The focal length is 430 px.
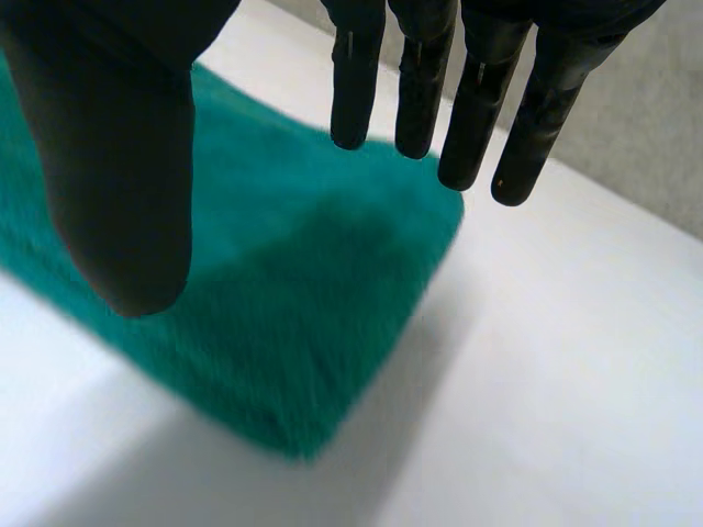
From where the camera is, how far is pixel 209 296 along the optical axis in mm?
171

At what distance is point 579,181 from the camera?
56.0 centimetres

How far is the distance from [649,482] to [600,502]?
3.7cm

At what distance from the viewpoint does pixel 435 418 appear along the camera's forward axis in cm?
16.8

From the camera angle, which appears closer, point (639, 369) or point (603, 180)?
point (639, 369)

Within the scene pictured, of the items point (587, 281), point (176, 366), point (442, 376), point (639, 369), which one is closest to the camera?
point (176, 366)

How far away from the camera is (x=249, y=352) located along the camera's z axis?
0.515ft

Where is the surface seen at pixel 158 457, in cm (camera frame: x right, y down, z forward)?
(-5.5, 5.7, 12.5)

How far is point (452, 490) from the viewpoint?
14.8 centimetres

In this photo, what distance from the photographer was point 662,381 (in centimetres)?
25.1

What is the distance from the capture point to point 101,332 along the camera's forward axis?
0.148 m

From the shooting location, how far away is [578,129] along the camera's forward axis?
584 millimetres

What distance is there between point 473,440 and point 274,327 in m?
0.089

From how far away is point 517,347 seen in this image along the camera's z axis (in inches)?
8.72

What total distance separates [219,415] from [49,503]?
0.047 meters

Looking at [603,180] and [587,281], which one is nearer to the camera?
[587,281]

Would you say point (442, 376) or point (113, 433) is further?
point (442, 376)

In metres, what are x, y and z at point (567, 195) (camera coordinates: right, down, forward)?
(0.245, -0.071, 0.480)

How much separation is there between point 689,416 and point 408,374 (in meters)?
0.175

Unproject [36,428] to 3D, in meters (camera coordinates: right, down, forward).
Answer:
(-0.087, 0.047, 0.120)

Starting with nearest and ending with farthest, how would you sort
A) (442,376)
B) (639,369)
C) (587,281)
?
(442,376)
(639,369)
(587,281)

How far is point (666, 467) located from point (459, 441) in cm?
11.1
